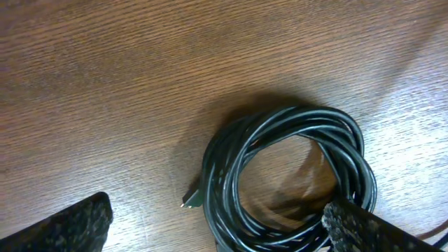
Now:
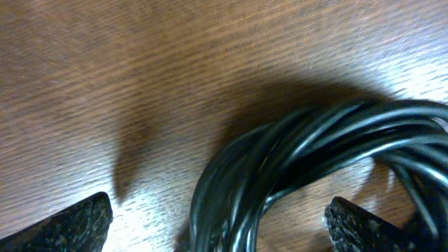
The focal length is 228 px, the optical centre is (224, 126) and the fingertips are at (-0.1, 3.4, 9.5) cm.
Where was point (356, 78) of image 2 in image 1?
[300, 94]
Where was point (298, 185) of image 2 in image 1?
[263, 147]
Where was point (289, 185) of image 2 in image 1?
[258, 146]
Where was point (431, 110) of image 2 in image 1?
[337, 114]
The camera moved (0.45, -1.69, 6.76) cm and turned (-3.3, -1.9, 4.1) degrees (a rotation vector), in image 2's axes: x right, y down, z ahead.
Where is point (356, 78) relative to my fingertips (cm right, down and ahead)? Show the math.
Same point in image 1: (300, 94)
Lens distortion: small
With the camera's turn undone = (300, 94) rotated by (3.3, 1.9, -4.1) degrees = (306, 74)
Disparity in x = 306 − 356 = -50 px
Pixels from centre = 306 − 224 = 82 px
Depth = (focal length × move right − pixels from centre × move ahead) ÷ disparity = (228 × 0.45 − 82 × 6.76) ÷ (-50) = (102.6 − 554.32) ÷ (-50) = -451.72 ÷ (-50) = 9.0 cm
Right of the camera = (x − centre x) × depth ÷ focal length = (356 − 224) × 9.0 ÷ 228 = 5.2 cm
Down from the camera = (y − centre y) × depth ÷ focal length = (78 − 126) × 9.0 ÷ 228 = -1.9 cm
From the fingertips = (right, down, depth) − fingertips = (5.2, -1.9, 9.0) − (-0.1, 3.4, 9.5) = (5.3, -5.3, -0.5) cm
Between the fingers? no
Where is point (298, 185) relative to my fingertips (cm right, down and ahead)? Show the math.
Same point in image 1: (263, 147)
Lens distortion: small
With the camera's turn undone = (263, 147) rotated by (3.3, 1.9, -4.1) degrees = (272, 131)
Disparity in y = 131 − 185 = -54 px
Pixels from centre = 131 − 126 = 5 px
Depth = (focal length × move down − pixels from centre × move ahead) ÷ disparity = (228 × (-1.69) − 5 × 6.76) ÷ (-54) = (-385.32 − 33.8) ÷ (-54) = -419.12 ÷ (-54) = 7.8 cm
Right of the camera = (x − centre x) × depth ÷ focal length = (298 − 224) × 7.8 ÷ 228 = 2.5 cm
Down from the camera = (y − centre y) × depth ÷ focal length = (185 − 126) × 7.8 ÷ 228 = 2.0 cm
From the fingertips = (right, down, depth) − fingertips = (2.5, 2.0, 7.8) − (-0.1, 3.4, 9.5) = (2.6, -1.4, -1.7) cm
Between the fingers? no
